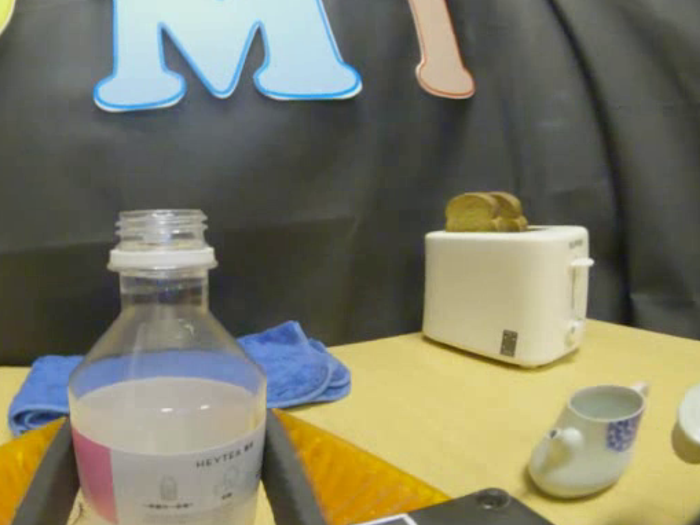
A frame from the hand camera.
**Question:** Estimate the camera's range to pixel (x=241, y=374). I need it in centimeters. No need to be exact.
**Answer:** 12 centimeters.

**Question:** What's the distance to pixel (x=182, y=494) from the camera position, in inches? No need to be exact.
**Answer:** 4 inches.

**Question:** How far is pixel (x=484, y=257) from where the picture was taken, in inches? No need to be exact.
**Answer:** 21 inches.

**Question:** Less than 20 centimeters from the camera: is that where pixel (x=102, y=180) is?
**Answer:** No.

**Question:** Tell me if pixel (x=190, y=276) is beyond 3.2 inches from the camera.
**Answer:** Yes.

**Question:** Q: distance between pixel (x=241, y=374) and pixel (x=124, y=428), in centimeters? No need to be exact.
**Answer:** 4 centimeters.

